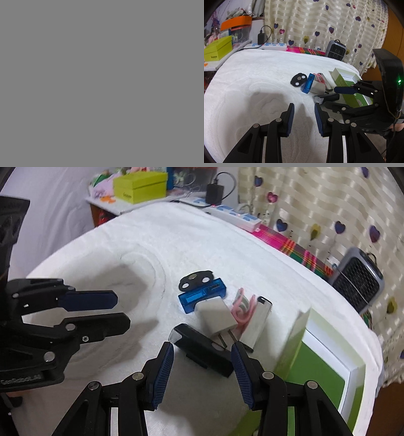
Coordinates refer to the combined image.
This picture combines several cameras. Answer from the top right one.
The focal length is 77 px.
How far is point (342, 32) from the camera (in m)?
0.547
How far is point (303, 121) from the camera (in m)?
0.143
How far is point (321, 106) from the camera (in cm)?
17.7
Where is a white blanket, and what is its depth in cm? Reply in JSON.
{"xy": [254, 87], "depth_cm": 16.1}
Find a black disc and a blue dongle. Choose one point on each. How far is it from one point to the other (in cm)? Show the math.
Black disc: at (298, 81), depth ≈ 20.2 cm
Blue dongle: at (308, 83), depth ≈ 19.3 cm
Gap in the image plane ≈ 2.6 cm
Depth gap = 20.2 - 19.3 = 0.9 cm
Straight-line distance = √(gap in the image plane² + depth gap²) = √(2.6² + 0.9²) = 2.8 cm
